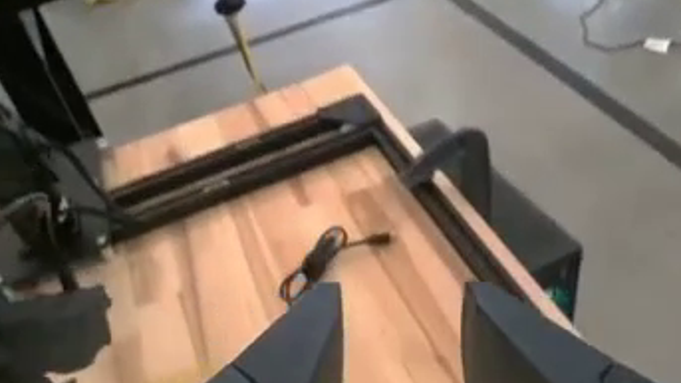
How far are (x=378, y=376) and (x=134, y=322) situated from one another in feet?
0.79

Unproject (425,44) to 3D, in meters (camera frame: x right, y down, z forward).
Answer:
(0.346, -0.594, 2.617)

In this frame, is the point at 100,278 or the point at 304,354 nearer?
the point at 304,354

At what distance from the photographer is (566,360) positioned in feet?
0.25

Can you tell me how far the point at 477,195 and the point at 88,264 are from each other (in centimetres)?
41.6

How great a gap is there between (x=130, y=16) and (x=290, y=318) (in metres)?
3.59

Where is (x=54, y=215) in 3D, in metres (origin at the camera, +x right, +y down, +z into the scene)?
(-0.293, 0.025, 0.661)

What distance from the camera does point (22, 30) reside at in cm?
103.9

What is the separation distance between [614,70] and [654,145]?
444 mm

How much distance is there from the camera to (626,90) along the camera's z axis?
2148mm

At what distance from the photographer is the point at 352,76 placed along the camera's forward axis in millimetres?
849

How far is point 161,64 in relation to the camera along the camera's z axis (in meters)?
2.90

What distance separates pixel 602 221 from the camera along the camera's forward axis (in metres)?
1.72

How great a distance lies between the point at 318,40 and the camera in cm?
281.4

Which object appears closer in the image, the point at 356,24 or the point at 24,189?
the point at 24,189

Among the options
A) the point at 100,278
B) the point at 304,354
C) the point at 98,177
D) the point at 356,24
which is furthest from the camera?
the point at 356,24

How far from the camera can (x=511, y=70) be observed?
7.775ft

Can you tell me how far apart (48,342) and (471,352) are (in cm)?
29.8

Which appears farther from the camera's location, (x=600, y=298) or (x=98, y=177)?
(x=600, y=298)

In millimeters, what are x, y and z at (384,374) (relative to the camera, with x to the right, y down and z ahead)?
(35, 145, 510)

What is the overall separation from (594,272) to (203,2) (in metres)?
2.50

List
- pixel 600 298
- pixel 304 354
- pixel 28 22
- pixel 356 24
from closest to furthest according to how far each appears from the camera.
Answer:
pixel 304 354
pixel 28 22
pixel 600 298
pixel 356 24

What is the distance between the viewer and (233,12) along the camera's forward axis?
50.96 inches
